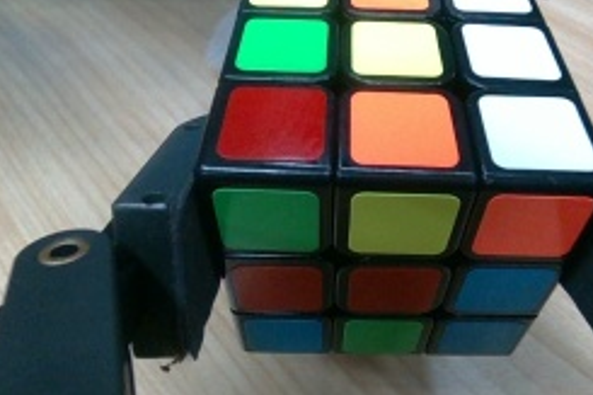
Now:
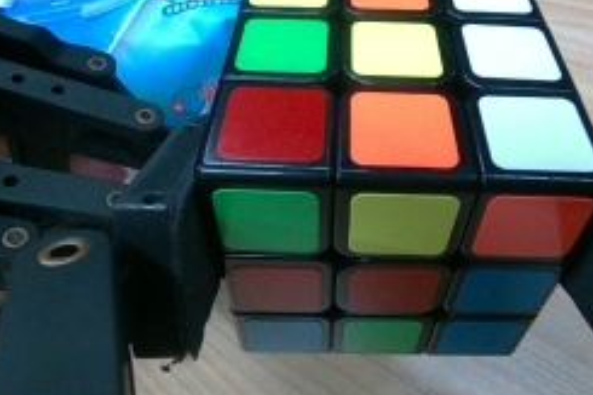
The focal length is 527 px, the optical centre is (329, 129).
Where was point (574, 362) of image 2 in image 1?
hidden
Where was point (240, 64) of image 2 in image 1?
on the gripper
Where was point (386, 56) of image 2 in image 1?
moved
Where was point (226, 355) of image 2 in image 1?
hidden
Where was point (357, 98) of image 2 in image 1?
moved
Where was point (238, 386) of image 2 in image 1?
hidden
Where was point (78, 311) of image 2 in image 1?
on the gripper
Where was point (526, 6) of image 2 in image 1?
on the gripper
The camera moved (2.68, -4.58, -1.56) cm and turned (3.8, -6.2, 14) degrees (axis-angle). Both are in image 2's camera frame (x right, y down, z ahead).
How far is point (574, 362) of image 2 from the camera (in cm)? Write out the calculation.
In image 1: hidden, so can't triangulate
Estimated depth ≈ 16.7 cm
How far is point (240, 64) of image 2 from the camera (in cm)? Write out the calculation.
In image 1: it moves with the camera, so can't triangulate
Estimated depth ≈ 8.5 cm
